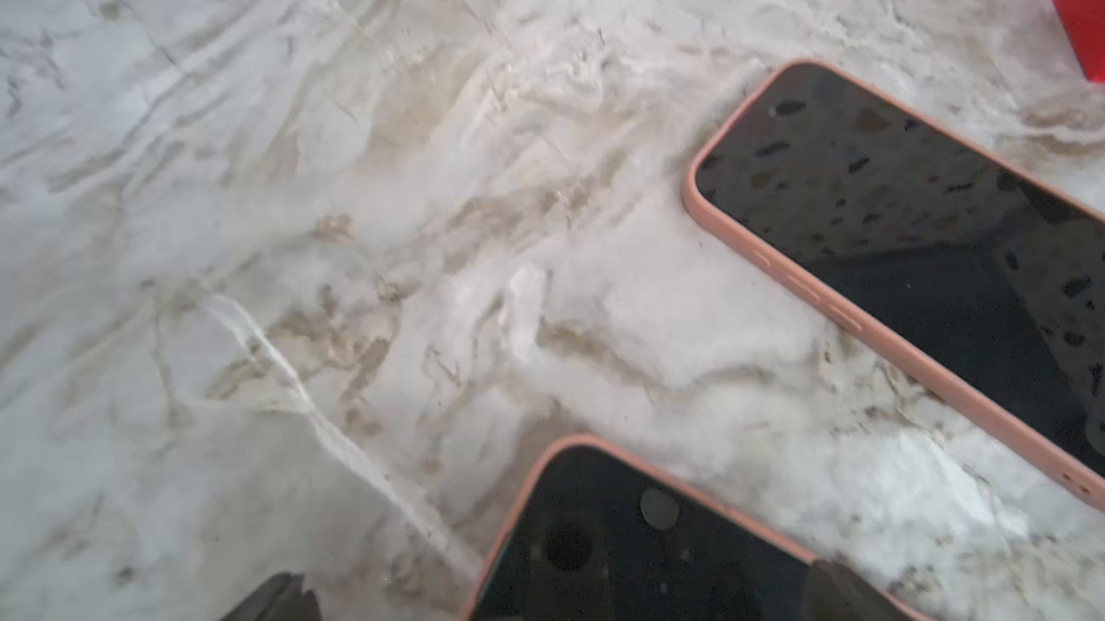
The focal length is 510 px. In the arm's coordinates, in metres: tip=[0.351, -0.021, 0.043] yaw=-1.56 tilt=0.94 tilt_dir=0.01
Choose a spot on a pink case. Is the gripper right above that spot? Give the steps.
Pink case: pixel (966, 399)
Going straight down, the gripper lands at: (562, 592)
Offset right in the image ≈ 0.111 m
Offset up in the image ≈ 0.043 m
Image right, in the arm's axes = (cos(yaw), sin(yaw)) = (cos(-1.56), sin(-1.56)) = (0.011, -1.000)
Image up, in the arm's axes = (-sin(yaw), cos(yaw)) = (1.000, 0.011)
Move = offset right * image right + offset up * image up = 0.111 * (0.011, -1.000) + 0.043 * (1.000, 0.011) = (0.044, -0.111) m
Goal = tip + move = (0.351, -0.021) + (0.044, -0.111) = (0.395, -0.132) m
Length of the move = sqrt(0.044^2 + (-0.111)^2) = 0.119 m
Lined up (within 0.02 m)? 0.119 >= 0.02, so no
